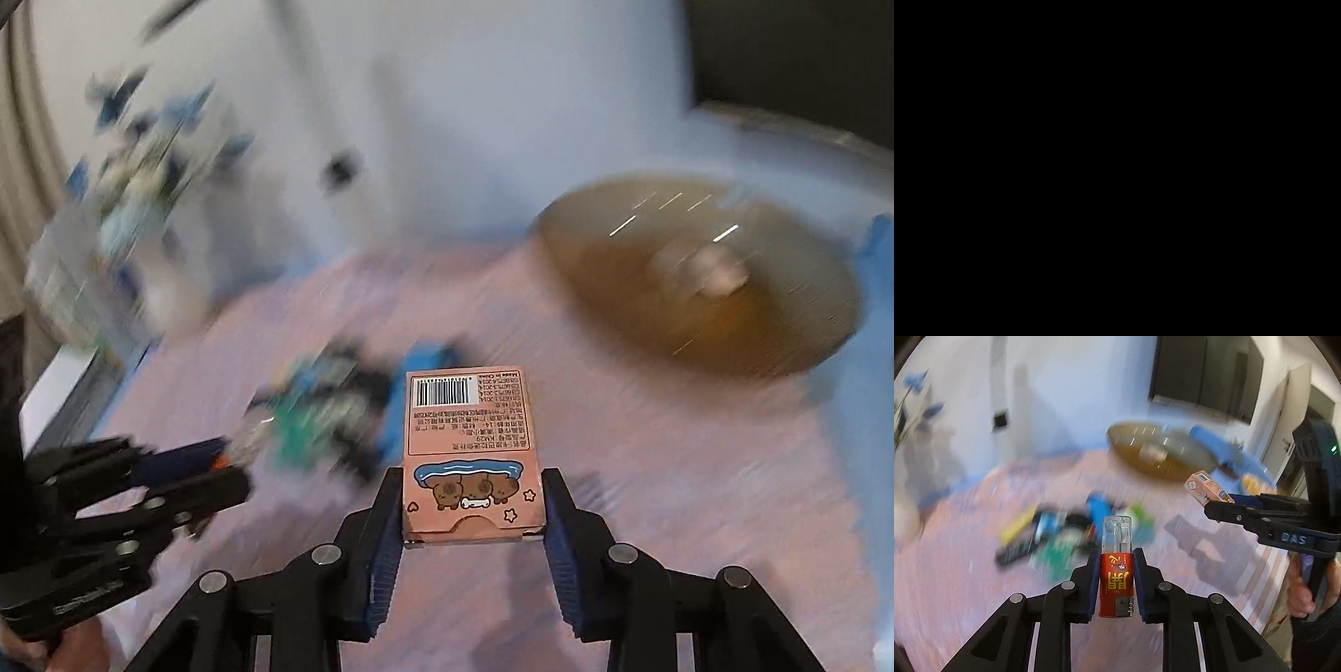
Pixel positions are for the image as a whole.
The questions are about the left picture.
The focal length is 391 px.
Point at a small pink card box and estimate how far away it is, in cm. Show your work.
Pixel: (467, 430)
Edge pixels: (403, 458), (536, 450)
Span in the image = √((536 - 403)² + (458 - 450)²) = 133 px
True span ≈ 3.8 cm
Distance from the camera = focal length × true span / span in the image = 391 × 3.8 / 133 = 11.2 cm
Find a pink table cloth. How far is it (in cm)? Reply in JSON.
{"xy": [654, 499], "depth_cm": 18.5}
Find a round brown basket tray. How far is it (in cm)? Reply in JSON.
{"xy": [698, 284], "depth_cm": 29.1}
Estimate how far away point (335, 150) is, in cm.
40.2
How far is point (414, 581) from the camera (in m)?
0.185
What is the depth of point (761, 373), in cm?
21.8
